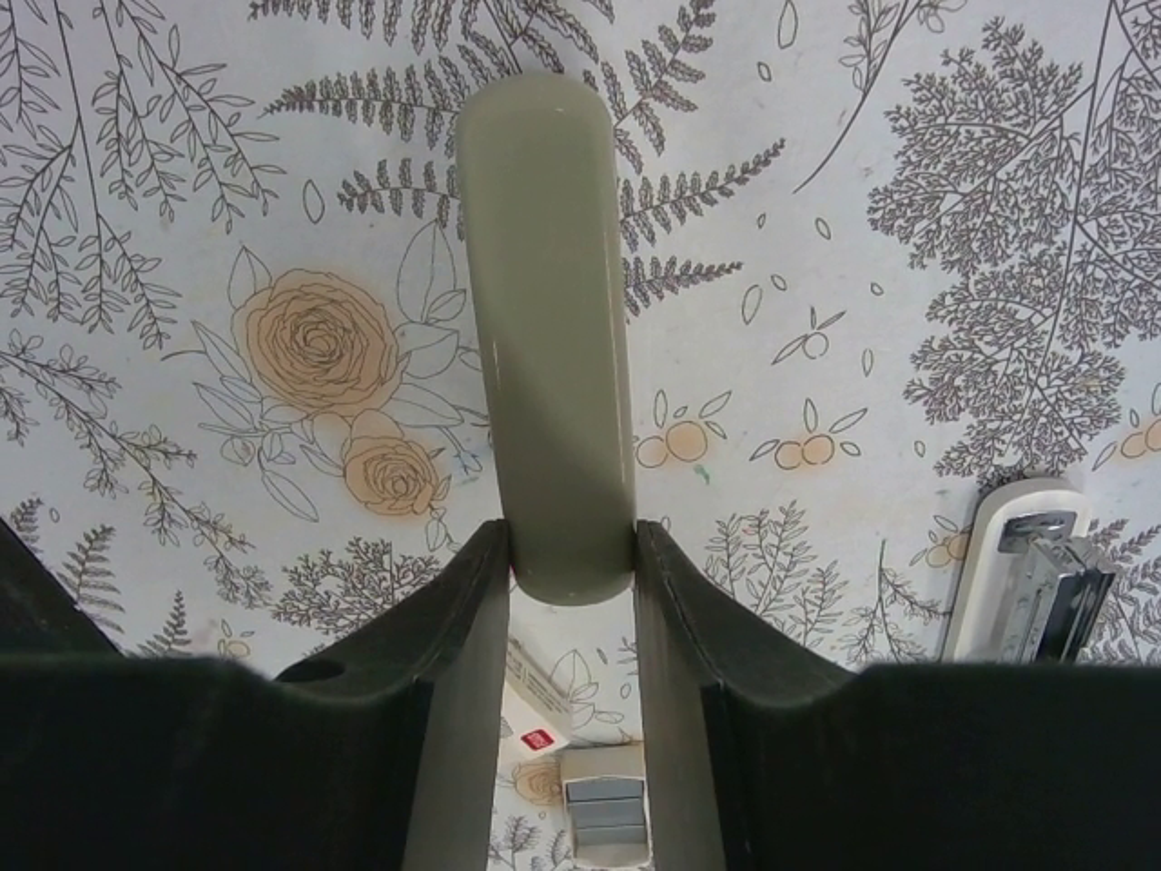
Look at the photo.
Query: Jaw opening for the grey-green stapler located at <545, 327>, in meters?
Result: 0.027 m.
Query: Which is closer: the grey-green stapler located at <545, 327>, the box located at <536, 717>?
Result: The grey-green stapler.
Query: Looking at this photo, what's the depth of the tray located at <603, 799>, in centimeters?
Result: 25.8 cm.
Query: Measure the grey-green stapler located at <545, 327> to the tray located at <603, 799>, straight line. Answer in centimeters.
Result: 19.7 cm.
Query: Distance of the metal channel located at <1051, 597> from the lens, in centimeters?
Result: 18.5 cm.
